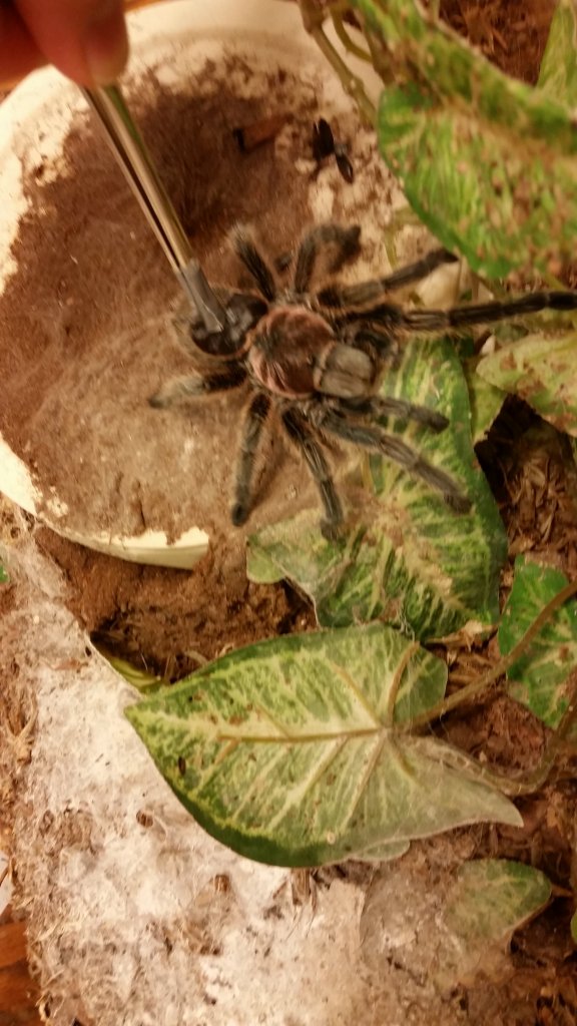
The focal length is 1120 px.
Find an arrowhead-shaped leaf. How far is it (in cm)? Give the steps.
Position in the image: (313, 746)
Edges: (133, 725), (512, 806)
Size in pixels = √((512 − 133)² + (806 − 725)²) = 388 px
Physical size ≈ 11.0 cm
Distance = focal length × physical size / size in pixels = 1120 × 11.0 / 388 = 31.8 cm
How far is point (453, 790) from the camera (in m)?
0.312
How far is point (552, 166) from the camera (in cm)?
23.7
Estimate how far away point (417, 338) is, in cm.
34.3
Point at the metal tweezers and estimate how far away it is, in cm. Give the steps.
Position in the image: (154, 200)
Edges: (100, 87), (217, 330)
Size in pixels = √((217 − 100)² + (330 − 87)²) = 270 px
Physical size ≈ 7.5 cm
Distance = focal length × physical size / size in pixels = 1120 × 7.5 / 270 = 31.1 cm
